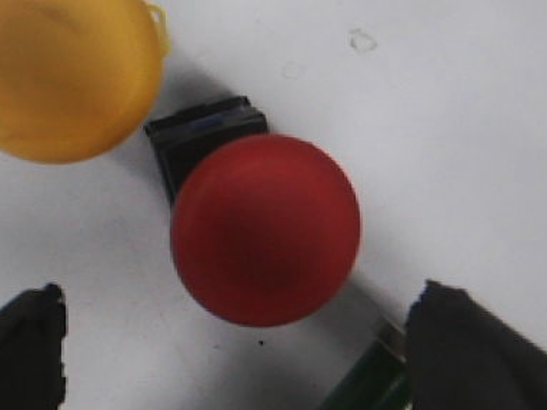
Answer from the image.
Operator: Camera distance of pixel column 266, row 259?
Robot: Roughly 13.7 cm from the viewpoint.
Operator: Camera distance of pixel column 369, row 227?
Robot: Roughly 22.6 cm from the viewpoint.
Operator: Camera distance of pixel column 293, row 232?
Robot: Roughly 13.7 cm from the viewpoint.
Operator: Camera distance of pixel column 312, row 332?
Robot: Roughly 22.8 cm from the viewpoint.
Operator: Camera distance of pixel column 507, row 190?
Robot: Roughly 23.7 cm from the viewpoint.
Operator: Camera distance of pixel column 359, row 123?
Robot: Roughly 21.7 cm from the viewpoint.
